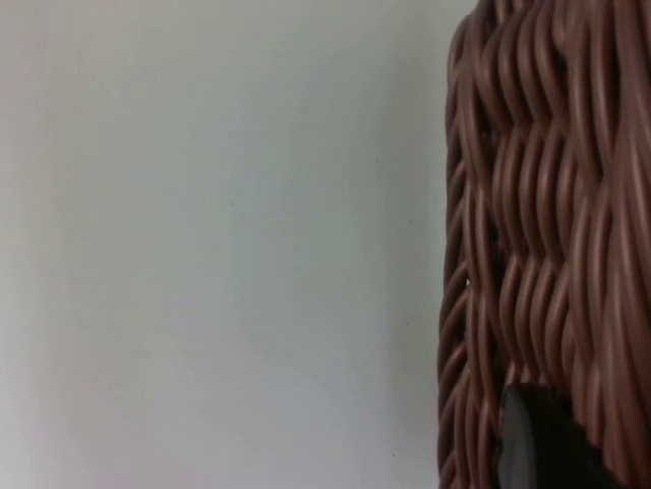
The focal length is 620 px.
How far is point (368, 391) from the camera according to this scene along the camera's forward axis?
352mm

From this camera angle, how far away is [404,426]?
1.189 feet

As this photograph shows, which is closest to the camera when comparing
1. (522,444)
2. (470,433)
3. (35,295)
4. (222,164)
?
(522,444)

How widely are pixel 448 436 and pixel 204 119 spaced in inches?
8.60

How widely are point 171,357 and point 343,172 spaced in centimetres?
13.6

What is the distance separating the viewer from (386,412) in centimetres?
35.7

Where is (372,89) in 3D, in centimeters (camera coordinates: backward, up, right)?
(-36.3, 9.7, 2.5)

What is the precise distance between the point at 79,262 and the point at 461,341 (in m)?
0.198

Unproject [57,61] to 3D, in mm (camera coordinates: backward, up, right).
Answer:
(-285, 88, -123)

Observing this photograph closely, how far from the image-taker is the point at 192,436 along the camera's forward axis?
30.6cm

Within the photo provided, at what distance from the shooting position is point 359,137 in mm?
357

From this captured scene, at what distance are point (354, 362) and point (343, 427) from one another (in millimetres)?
36

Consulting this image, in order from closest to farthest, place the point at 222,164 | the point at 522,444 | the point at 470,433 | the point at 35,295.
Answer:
the point at 522,444 → the point at 470,433 → the point at 35,295 → the point at 222,164

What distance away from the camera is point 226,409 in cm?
31.4

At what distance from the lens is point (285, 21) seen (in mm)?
339

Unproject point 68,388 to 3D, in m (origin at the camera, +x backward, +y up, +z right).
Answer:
(-0.281, -0.059, -0.116)

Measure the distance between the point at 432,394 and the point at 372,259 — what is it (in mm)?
90

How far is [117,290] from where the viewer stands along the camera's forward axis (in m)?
0.293

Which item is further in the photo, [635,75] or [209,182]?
[209,182]

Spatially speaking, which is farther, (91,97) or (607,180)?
(91,97)

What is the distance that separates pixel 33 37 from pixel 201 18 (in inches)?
3.16

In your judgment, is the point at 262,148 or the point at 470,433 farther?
the point at 262,148

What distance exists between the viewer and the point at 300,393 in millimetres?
333
